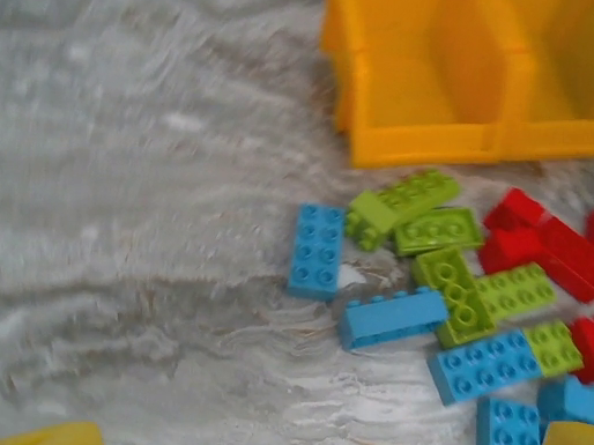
How wide is the light blue brick seen at 318,238 where the fingers would close on it? Roughly is fine. Don't use digits. -> three centimetres
What is the length of the light blue brick seen at 318,238 at its widest or tallest, whichever is longer? Roughly is fine. Don't use digits. -> seven centimetres
Of the two, the light blue brick seen at 318,238 and the orange bin seen at 431,79, which is closest to the camera? -> the light blue brick
Give the depth of the lime green brick seen at 557,354 relative to the camera. Roughly is fine. Don't use digits. -> thirty centimetres
